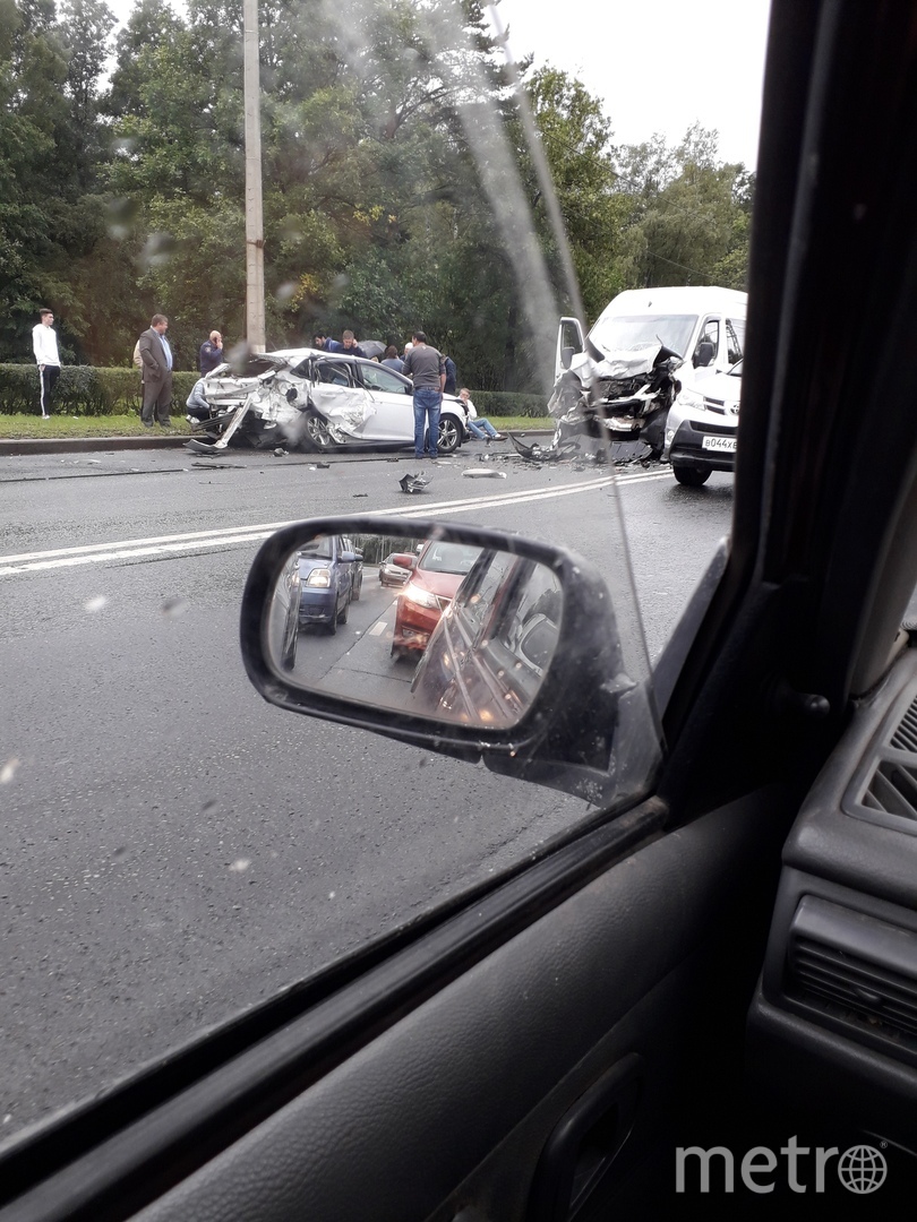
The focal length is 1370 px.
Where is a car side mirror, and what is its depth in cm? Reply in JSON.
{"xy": [457, 653], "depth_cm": 75.8}
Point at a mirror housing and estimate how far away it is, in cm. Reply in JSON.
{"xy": [551, 712], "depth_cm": 71.4}
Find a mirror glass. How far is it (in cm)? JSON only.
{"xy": [417, 625], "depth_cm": 76.7}
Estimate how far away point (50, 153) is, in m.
0.904
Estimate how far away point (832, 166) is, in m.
0.613
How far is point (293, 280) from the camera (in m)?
1.114
